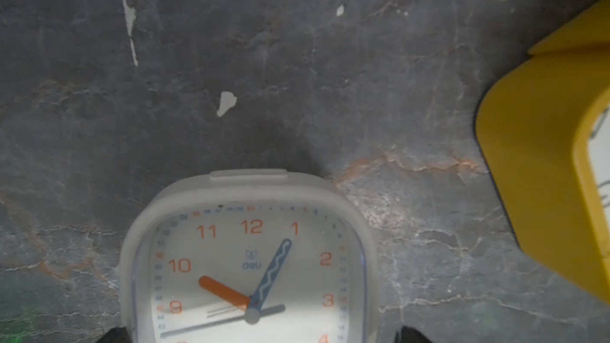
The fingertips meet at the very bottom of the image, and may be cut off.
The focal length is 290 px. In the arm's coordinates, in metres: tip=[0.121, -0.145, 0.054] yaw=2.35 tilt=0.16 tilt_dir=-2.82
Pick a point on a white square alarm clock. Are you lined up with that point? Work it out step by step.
White square alarm clock: at (250, 293)
Going straight down, the gripper lands at: (261, 301)
Error right in the image: about -0.004 m
Error up in the image: about 0.004 m
Image right, in the arm's axes = (cos(yaw), sin(yaw)) = (cos(2.35), sin(2.35)) = (-0.703, 0.711)
Image up, in the arm's axes = (-sin(yaw), cos(yaw)) = (-0.711, -0.703)
Move = error right * image right + error up * image up = -0.004 * (-0.703, 0.711) + 0.004 * (-0.711, -0.703) = (0.000, -0.006) m
New position = tip + move = (0.121, -0.145) + (0.000, -0.006) = (0.121, -0.151) m
Length of the move = sqrt(0.000^2 + (-0.006)^2) = 0.006 m
Lined up (within 0.02 m)? 0.006 < 0.02, so yes
